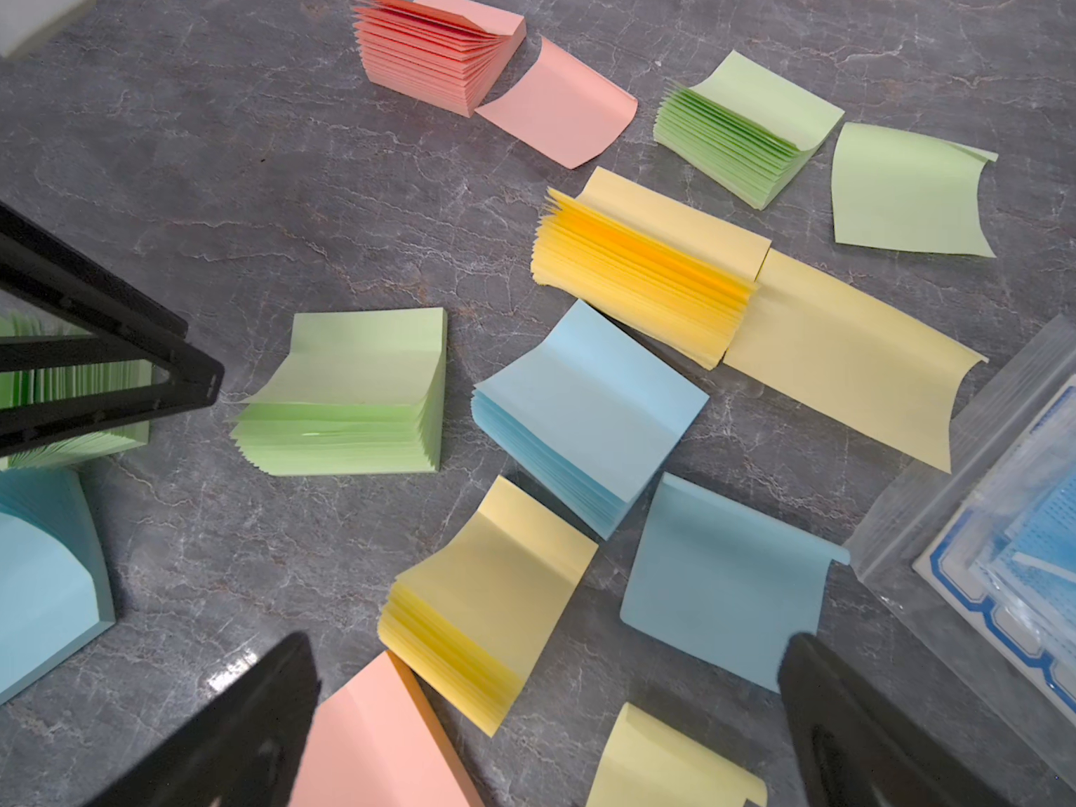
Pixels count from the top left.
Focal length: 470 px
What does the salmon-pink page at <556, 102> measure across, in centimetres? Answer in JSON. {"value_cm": 7.5}
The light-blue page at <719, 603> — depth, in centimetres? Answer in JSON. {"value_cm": 19.8}
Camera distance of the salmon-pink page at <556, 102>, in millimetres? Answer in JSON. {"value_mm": 305}
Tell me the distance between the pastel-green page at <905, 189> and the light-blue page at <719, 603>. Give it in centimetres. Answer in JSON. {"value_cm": 23.9}
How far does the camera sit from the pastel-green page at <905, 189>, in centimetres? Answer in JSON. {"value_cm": 26.8}
